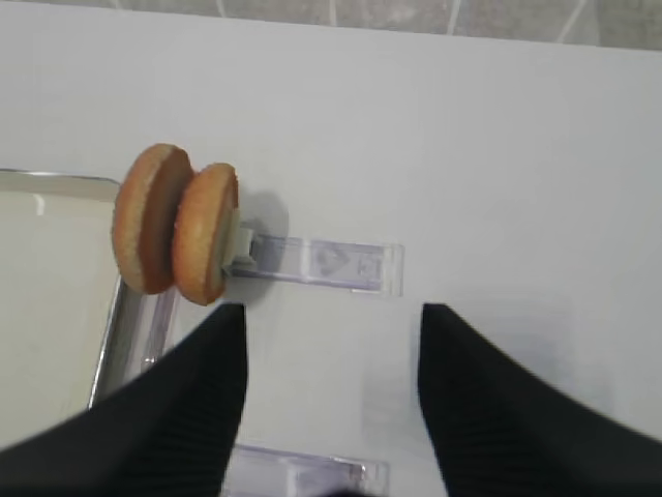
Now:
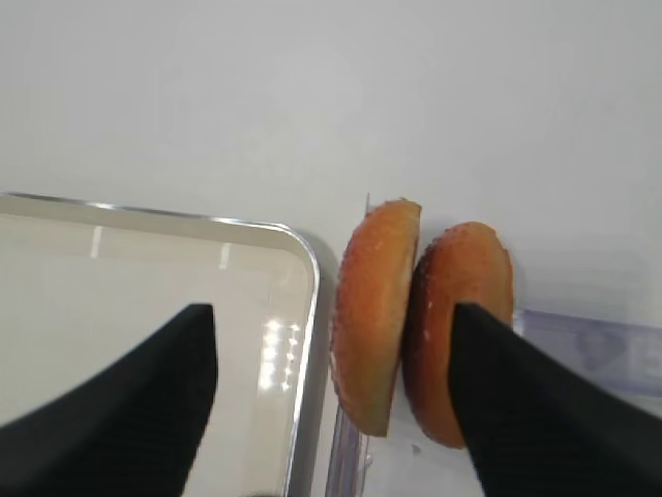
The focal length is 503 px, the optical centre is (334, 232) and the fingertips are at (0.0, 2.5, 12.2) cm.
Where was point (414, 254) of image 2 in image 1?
[161, 169]
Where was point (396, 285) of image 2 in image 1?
[142, 183]
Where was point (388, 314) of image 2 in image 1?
[135, 200]
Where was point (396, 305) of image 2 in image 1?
[140, 194]
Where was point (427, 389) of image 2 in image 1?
[175, 264]
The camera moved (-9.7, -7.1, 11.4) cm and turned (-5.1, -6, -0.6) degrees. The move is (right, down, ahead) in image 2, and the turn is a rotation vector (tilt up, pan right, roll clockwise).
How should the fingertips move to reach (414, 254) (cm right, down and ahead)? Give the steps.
In image 1: (161, 169)
Lens distortion: small
With the camera's turn undone = (161, 169) rotated by (5.1, 6, 0.6) degrees = (217, 124)
Disparity in x = 217 - 414 = -197 px
Pixels from centre = 217 - 334 = -117 px
Depth = (focal length * move right - pixels from centre * move ahead) / disparity = (503 * (-9.7) - (-117) * 11.4) / (-197) = (-4879.1 - (-1333.8)) / (-197) = -3545.3 / (-197) = 18.0 cm
Right of the camera = (x - centre x) * depth / focal length = (414 - 334) * 18.0 / 503 = 2.9 cm
Down from the camera = (y - centre y) * depth / focal length = (254 - 232) * 18.0 / 503 = 0.8 cm
From the fingertips = (right, down, depth) - fingertips = (2.9, 0.8, 18.0) - (0.0, 2.5, 12.2) = (2.9, -1.7, 5.8) cm
Between the fingers? no
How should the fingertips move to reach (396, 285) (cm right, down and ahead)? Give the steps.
In image 1: (142, 183)
Lens distortion: small
With the camera's turn undone = (142, 183) rotated by (5.1, 6, 0.6) degrees = (199, 138)
Disparity in x = 199 - 396 = -197 px
Pixels from centre = 199 - 334 = -135 px
Depth = (focal length * move right - pixels from centre * move ahead) / disparity = (503 * (-9.7) - (-135) * 11.4) / (-197) = (-4879.1 - (-1539)) / (-197) = -3340.1 / (-197) = 17.0 cm
Right of the camera = (x - centre x) * depth / focal length = (396 - 334) * 17.0 / 503 = 2.1 cm
Down from the camera = (y - centre y) * depth / focal length = (285 - 232) * 17.0 / 503 = 1.8 cm
From the fingertips = (right, down, depth) - fingertips = (2.1, 1.8, 17.0) - (0.0, 2.5, 12.2) = (2.1, -0.7, 4.8) cm
Between the fingers? no
